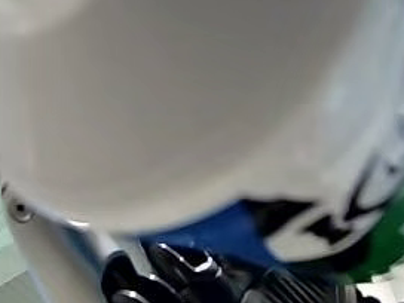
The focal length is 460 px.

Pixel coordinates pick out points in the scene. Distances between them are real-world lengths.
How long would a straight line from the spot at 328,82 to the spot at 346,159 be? Around 0.029m.
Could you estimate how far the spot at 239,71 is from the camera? Around 0.074m.
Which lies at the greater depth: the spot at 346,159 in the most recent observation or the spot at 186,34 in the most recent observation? The spot at 346,159 in the most recent observation.
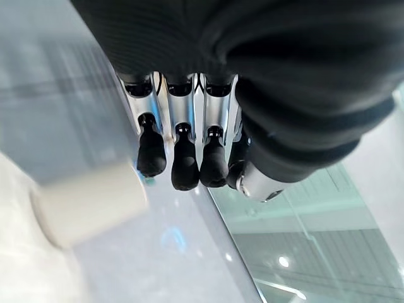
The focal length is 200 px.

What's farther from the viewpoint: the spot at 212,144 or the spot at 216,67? The spot at 212,144.
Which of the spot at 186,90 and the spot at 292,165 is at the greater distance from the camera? The spot at 186,90.
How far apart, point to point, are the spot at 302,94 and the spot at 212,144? Around 0.084m.
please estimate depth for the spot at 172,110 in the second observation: Around 0.121m.
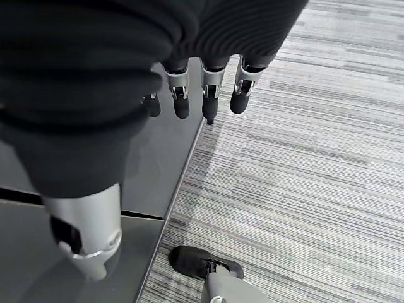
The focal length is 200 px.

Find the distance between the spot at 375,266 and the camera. Around 0.474m.
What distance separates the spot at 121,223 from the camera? Around 0.205m.
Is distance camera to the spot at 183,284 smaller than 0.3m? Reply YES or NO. NO.
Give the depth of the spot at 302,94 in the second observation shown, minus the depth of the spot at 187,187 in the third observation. -0.551m.
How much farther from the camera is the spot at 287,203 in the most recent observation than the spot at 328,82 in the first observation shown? 0.472m.
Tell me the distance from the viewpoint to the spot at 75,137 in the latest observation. Around 0.054m.
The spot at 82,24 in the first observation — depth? Around 0.062m.
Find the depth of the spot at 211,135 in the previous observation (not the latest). Around 0.135m.
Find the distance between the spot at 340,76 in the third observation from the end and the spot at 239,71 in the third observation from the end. Around 0.018m.
